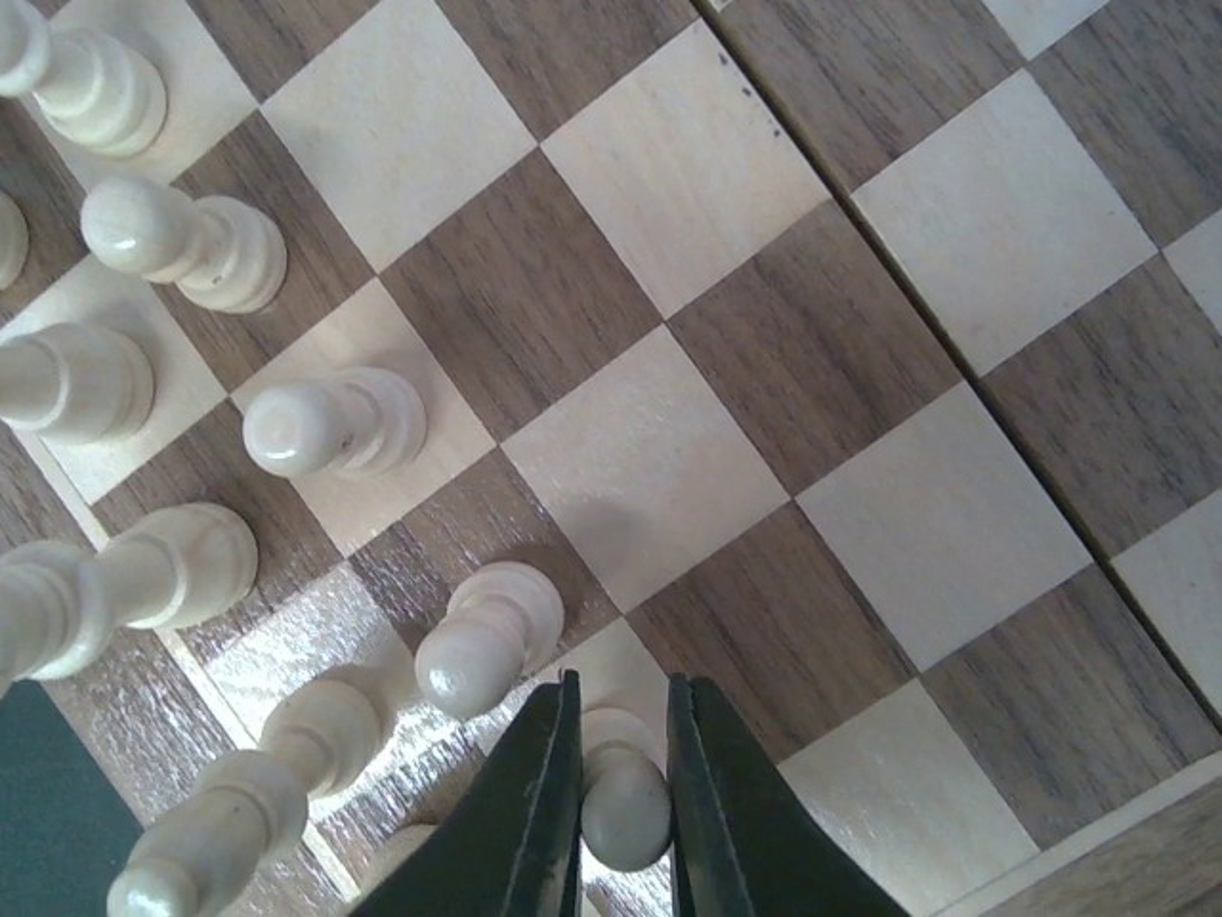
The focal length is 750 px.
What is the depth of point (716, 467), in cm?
10.4
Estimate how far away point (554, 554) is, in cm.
10.8
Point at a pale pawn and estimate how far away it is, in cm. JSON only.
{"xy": [214, 247], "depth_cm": 9.5}
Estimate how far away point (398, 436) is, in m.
0.10
